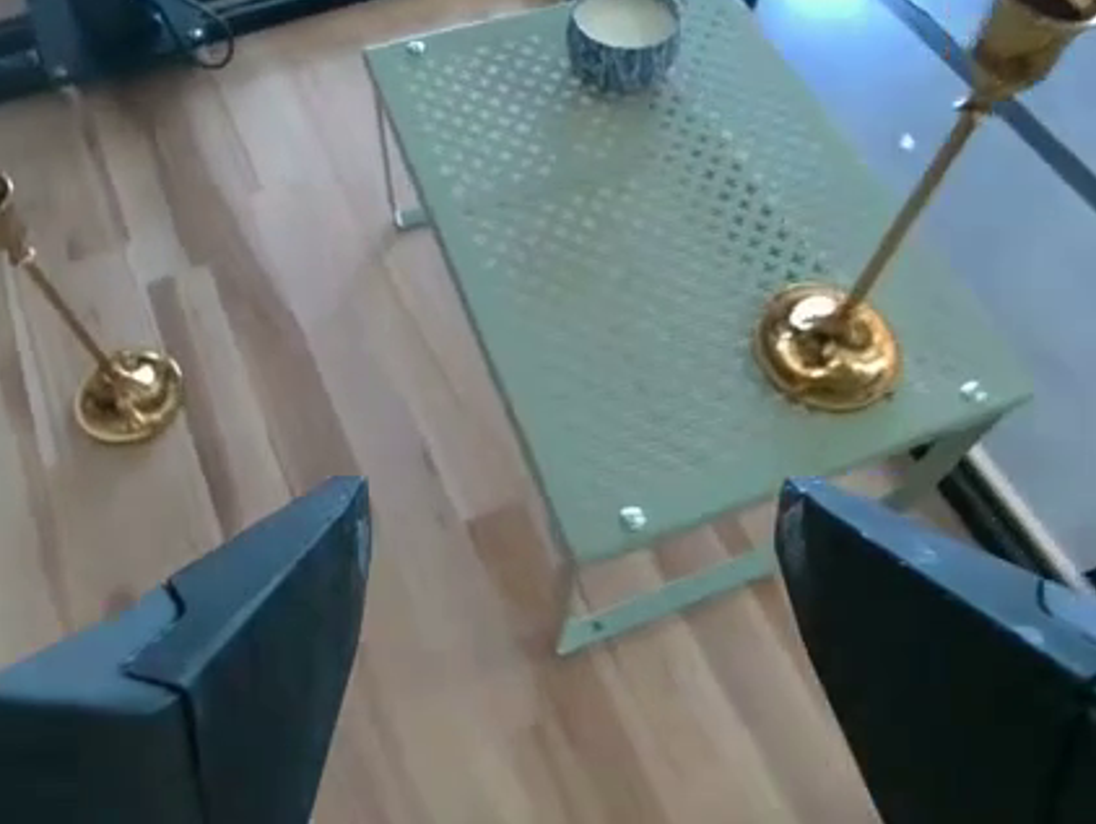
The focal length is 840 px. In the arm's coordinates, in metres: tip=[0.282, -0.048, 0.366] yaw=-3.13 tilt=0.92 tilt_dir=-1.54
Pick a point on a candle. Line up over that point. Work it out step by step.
Candle: at (624, 29)
Spot straight below the gripper: (549, 788)
Offset right in the image ≈ 0.044 m
Offset up in the image ≈ 0.348 m
Image right, in the arm's axes = (cos(yaw), sin(yaw)) = (cos(-3.13), sin(-3.13)) = (-1.000, -0.012)
Image up, in the arm's axes = (-sin(yaw), cos(yaw)) = (0.012, -1.000)
Move = offset right × image right + offset up × image up = 0.044 × (-1.000, -0.012) + 0.348 × (0.012, -1.000) = (-0.040, -0.349) m
Target = tip + move = (0.282, -0.048) + (-0.040, -0.349) = (0.242, -0.397) m
Distance to move = √((-0.040)² + (-0.349)²) = 0.351 m
Lined up to begin with (within 0.02 m)? 0.351 ≥ 0.02, so no
